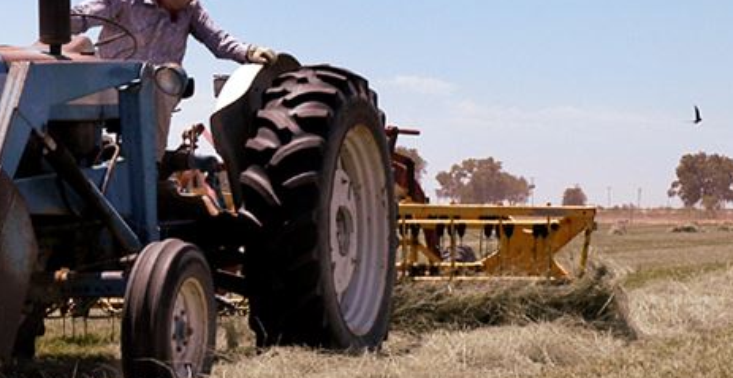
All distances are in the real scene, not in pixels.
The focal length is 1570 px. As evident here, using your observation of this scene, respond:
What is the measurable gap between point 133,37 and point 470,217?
3022 mm

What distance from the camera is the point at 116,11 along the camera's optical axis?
7686 mm

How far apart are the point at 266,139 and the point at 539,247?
2.89 meters

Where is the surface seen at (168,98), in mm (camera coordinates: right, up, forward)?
(-900, 410, 7151)

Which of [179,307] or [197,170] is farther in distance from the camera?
[197,170]

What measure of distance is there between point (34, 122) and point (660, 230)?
47922 mm

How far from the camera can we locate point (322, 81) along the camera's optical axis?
776cm

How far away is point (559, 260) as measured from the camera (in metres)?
9.75

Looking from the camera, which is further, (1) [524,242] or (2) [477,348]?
(1) [524,242]

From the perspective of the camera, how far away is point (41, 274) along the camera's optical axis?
6.33 m

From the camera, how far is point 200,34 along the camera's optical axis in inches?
309

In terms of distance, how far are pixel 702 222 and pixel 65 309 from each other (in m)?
61.9

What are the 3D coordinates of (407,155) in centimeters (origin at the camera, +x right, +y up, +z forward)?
(29, 23, 1107)

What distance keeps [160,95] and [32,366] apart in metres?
1.34

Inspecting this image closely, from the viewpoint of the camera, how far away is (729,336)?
9.02 meters

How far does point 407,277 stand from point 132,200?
307 centimetres

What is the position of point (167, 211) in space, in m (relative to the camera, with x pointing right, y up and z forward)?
(-0.93, -0.10, 7.35)

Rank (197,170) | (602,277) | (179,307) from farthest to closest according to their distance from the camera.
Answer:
(602,277) → (197,170) → (179,307)

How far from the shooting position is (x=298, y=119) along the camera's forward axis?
7.43 meters

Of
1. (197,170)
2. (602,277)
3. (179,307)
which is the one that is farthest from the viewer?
(602,277)

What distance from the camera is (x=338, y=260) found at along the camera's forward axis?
810cm

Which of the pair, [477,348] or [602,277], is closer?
[477,348]

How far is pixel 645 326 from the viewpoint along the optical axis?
947 cm
